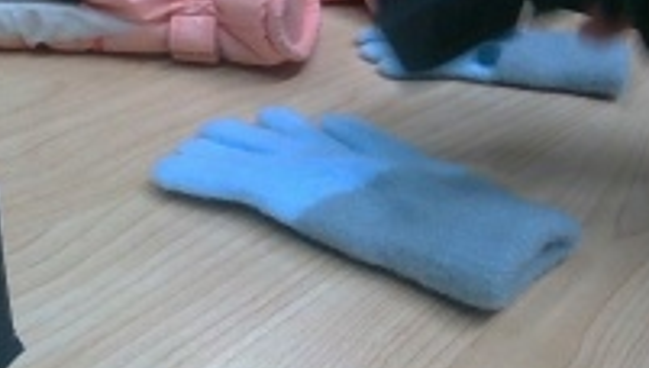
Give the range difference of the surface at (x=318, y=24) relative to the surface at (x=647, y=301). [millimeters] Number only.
147
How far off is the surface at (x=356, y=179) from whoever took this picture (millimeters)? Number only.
235
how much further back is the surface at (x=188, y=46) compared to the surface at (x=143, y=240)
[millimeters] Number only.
106
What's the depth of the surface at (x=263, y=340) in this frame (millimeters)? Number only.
184
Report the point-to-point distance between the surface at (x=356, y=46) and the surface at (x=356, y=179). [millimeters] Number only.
162
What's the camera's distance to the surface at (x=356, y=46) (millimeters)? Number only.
380
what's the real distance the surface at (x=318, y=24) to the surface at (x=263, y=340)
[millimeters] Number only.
218
